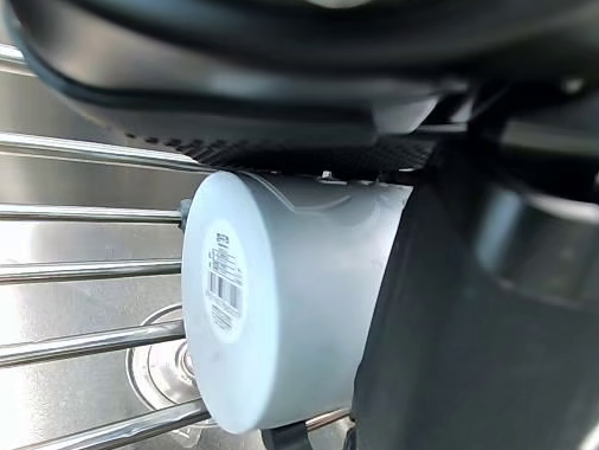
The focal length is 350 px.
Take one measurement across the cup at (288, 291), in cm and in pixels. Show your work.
Physical span ~ 5.9 cm
Endpoints: (277, 427), (298, 181)
Apparent span = sqrt((298 - 277)**2 + (427 - 181)**2) = 247 px
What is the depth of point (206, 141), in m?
0.06
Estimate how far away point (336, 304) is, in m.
0.08
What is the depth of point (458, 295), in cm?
5.0
